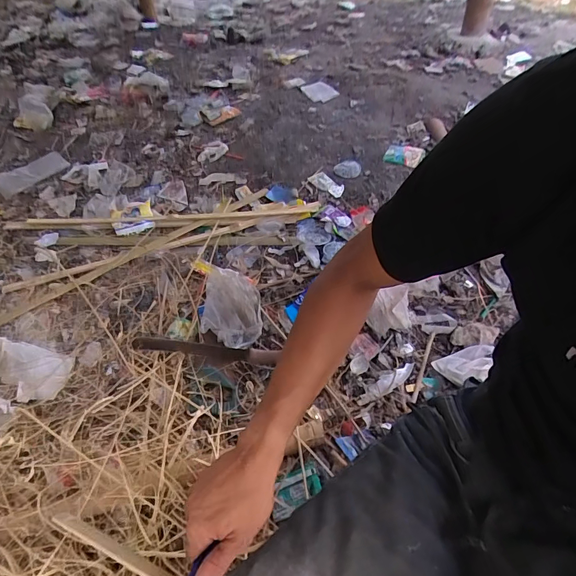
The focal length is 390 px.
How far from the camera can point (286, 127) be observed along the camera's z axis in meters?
1.401

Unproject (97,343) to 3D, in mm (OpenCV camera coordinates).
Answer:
(-440, 127, 903)

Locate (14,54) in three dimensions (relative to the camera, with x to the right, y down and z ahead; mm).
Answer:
(-1352, -1158, 1935)

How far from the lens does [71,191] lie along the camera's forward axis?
1.285 m

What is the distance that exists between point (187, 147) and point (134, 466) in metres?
1.103

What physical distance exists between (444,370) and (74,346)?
2.694ft

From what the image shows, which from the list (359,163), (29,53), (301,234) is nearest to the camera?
(301,234)

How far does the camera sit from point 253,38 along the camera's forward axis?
7.059 ft

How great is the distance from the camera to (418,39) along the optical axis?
197.6 cm

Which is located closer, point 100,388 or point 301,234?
point 100,388

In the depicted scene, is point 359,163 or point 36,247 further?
point 359,163

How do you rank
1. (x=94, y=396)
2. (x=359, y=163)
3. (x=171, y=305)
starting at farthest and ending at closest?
(x=359, y=163) → (x=171, y=305) → (x=94, y=396)

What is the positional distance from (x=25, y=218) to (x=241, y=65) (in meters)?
1.240

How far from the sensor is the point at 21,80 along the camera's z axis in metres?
1.683

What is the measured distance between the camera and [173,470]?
64.7cm

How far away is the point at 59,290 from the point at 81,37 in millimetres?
1687

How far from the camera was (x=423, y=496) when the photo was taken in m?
0.410

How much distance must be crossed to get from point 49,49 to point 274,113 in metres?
1.316

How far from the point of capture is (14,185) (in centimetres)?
132.2

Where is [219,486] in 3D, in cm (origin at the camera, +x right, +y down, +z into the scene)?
(-7.1, 20.8, 40.9)

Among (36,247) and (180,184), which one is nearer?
(36,247)

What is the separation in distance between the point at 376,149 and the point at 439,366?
799 millimetres

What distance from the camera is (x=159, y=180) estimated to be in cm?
134.0
